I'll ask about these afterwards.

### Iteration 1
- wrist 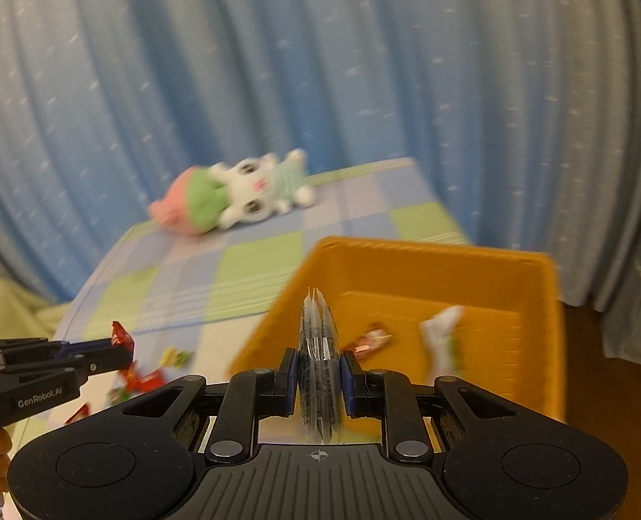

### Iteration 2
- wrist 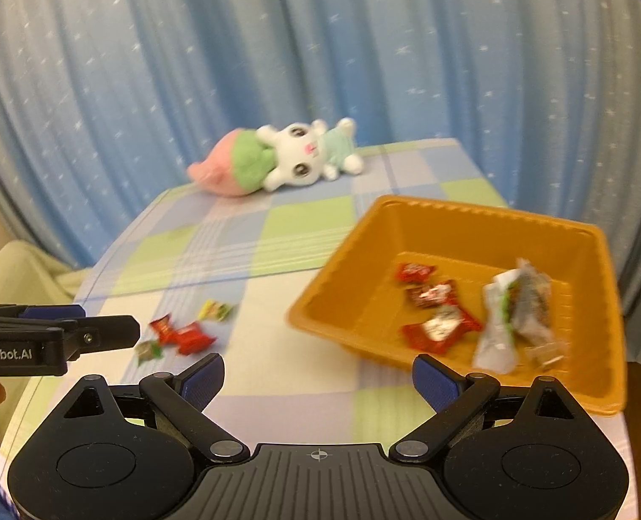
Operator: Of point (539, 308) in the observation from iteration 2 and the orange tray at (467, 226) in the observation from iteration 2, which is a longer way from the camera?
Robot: The more distant is the orange tray at (467, 226) in the observation from iteration 2.
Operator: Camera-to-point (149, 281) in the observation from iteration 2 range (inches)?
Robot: It's roughly 19.0 inches from the lens.
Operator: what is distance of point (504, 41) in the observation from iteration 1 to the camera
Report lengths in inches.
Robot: It's about 20.3 inches away.
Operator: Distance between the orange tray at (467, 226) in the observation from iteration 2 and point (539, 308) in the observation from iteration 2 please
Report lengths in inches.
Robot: Straight line: 5.0 inches.
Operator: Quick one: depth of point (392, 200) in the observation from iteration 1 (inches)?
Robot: I'd say 21.7 inches.
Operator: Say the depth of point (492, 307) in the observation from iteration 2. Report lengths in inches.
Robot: The depth is 10.6 inches.
